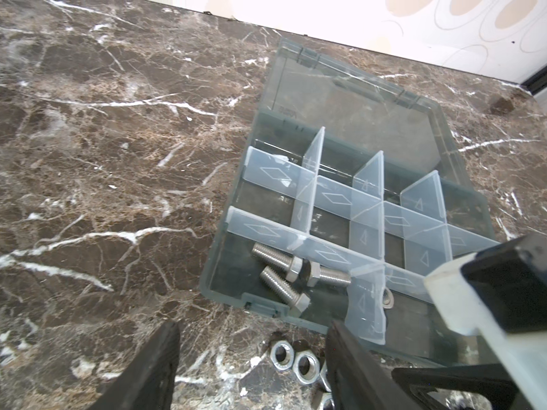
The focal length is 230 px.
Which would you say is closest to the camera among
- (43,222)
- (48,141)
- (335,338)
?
(335,338)

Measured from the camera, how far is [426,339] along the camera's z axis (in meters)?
0.265

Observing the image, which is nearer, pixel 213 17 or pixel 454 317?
pixel 454 317

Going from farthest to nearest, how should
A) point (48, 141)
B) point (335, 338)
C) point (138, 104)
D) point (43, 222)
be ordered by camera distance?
point (138, 104), point (48, 141), point (43, 222), point (335, 338)

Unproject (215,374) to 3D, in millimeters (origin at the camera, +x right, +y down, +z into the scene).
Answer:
(-50, 136, 194)

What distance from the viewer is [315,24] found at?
46.0 centimetres

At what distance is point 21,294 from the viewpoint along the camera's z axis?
0.171 meters

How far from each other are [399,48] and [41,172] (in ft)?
2.142

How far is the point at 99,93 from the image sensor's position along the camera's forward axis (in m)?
0.265

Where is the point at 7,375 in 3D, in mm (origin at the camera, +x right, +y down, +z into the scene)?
(-198, 119, 152)

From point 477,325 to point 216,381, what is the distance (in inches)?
7.23

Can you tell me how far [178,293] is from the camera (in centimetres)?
20.8

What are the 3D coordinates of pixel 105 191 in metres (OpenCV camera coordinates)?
(-0.175, -0.013, 0.222)

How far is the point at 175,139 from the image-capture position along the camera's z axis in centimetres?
27.0

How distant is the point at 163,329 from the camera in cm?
8.2

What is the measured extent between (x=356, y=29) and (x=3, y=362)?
65.8 cm

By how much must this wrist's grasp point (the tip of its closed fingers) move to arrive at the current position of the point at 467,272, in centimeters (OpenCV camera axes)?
(10.2, -2.0, 2.6)

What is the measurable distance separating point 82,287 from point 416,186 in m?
0.375

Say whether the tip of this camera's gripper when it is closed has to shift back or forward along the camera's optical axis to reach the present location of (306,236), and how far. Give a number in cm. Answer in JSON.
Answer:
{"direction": "forward", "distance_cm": 11.1}

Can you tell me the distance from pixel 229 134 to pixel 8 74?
0.870 ft

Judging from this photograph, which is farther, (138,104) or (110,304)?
(138,104)

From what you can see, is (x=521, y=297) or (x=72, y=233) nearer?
(x=521, y=297)

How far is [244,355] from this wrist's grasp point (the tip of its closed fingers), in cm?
13.7

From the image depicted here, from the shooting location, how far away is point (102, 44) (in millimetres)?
295

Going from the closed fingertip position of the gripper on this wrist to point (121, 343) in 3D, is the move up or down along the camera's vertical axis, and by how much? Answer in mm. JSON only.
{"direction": "down", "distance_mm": 57}

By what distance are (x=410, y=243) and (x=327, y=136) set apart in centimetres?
15.6

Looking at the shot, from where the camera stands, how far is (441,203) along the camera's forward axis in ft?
0.883
